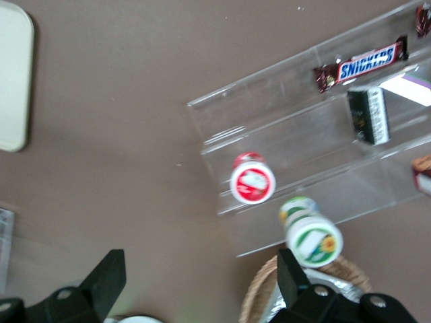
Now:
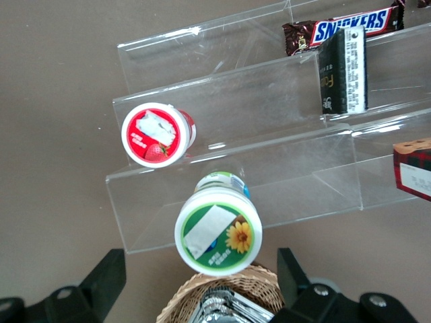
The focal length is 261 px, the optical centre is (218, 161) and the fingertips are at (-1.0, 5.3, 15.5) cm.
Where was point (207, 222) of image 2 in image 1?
[310, 239]
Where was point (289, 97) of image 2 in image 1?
[329, 129]
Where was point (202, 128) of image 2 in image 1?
[270, 161]
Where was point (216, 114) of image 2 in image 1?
[278, 150]
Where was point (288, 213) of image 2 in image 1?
[345, 214]
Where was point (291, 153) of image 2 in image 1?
[341, 178]
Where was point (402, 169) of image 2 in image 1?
[419, 179]
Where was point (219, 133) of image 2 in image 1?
[283, 163]
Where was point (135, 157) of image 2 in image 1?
[243, 200]
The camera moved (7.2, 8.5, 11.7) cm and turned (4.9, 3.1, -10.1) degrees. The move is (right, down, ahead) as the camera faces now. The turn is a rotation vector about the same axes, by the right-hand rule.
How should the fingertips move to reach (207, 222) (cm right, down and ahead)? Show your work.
Match in image 1: (310, 239)
Lens distortion: small
Without the rotation = (310, 239) rotated by (-4.9, -3.1, 10.1) degrees = (280, 277)
Shift in x = 280 - 207 = 73 px
Pixels from centre = 280 - 218 = 62 px
Depth = (focal length × move right - pixels from centre × move ahead) / shift = (261 × 7.2 - 62 × 11.7) / 73 = (1879.2 - 725.4) / 73 = 1153.8 / 73 = 15.8 cm
Right of the camera = (x - centre x) × depth / focal length = (207 - 218) × 15.8 / 261 = -0.7 cm
Down from the camera = (y - centre y) × depth / focal length = (222 - 161) × 15.8 / 261 = 3.7 cm
Offset = (right, down, depth) - fingertips = (-0.7, 3.7, 15.8) - (-1.0, 5.3, 15.5) = (0.3, -1.6, 0.3) cm
Between the fingers? maybe
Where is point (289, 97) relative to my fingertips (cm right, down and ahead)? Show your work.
Match in image 1: (329, 129)
Lens distortion: small
Without the rotation = (329, 129) rotated by (-4.9, -3.1, 10.1) degrees = (314, 170)
Shift in y = 170 - 97 = 73 px
Pixels from centre = 170 - 161 = 9 px
Depth = (focal length × move down - pixels from centre × move ahead) / shift = (261 × 8.5 - 9 × 11.7) / 73 = (2218.5 - 105.3) / 73 = 2113.2 / 73 = 28.9 cm
Right of the camera = (x - centre x) × depth / focal length = (289 - 218) × 28.9 / 261 = 7.9 cm
Down from the camera = (y - centre y) × depth / focal length = (97 - 161) × 28.9 / 261 = -7.1 cm
Offset = (right, down, depth) - fingertips = (7.9, -7.1, 28.9) - (-1.0, 5.3, 15.5) = (8.9, -12.4, 13.4) cm
Between the fingers? no
